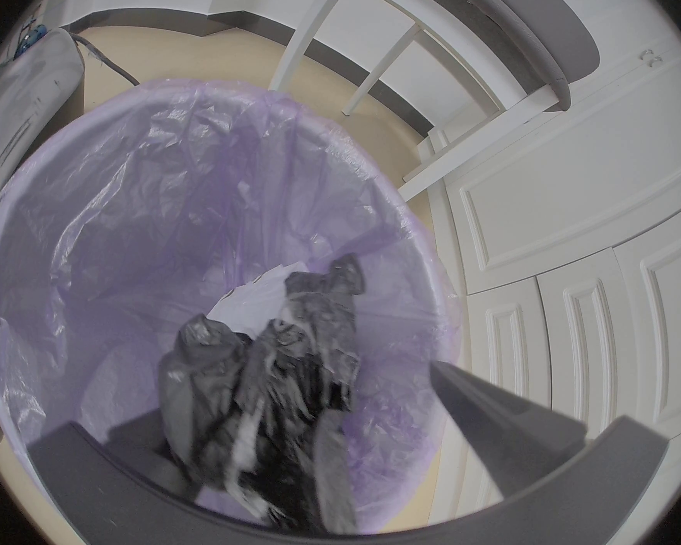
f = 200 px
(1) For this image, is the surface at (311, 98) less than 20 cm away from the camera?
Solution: nope
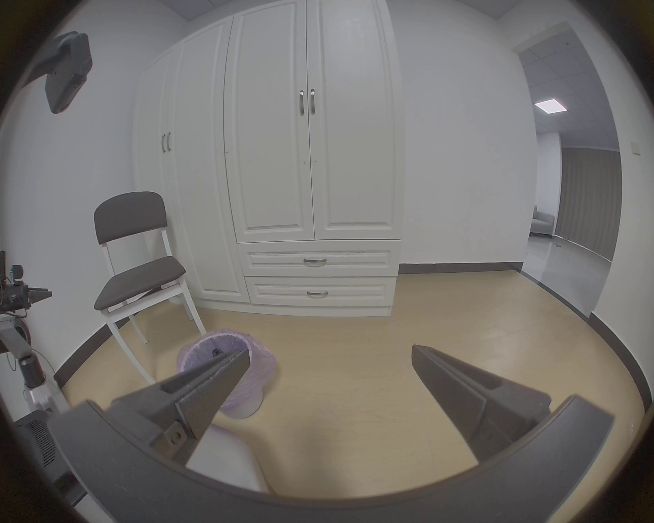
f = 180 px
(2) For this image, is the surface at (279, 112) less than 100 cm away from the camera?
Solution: yep
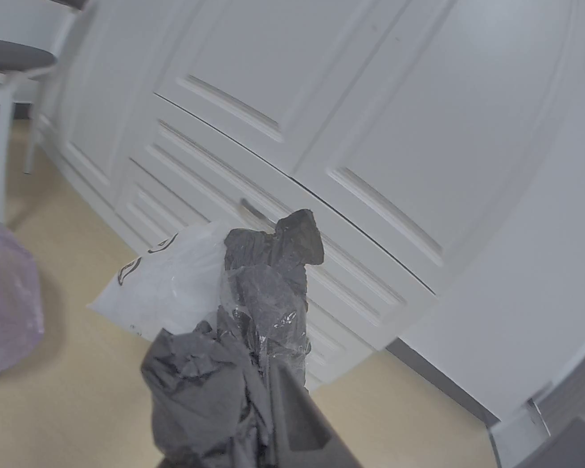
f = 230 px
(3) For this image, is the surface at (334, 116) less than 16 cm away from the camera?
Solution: nope
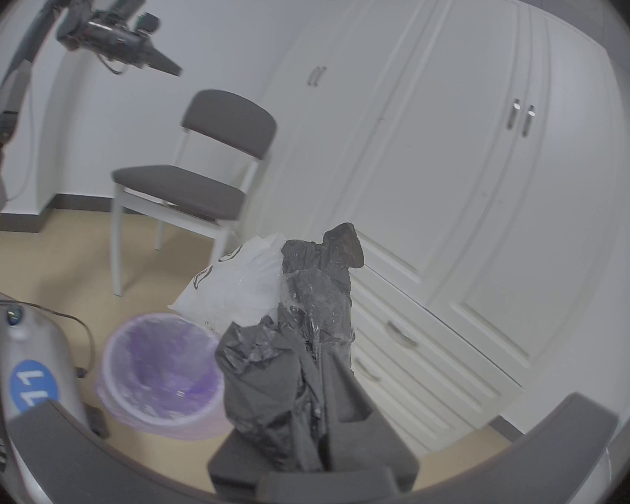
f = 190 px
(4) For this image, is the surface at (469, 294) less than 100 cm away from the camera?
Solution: yep
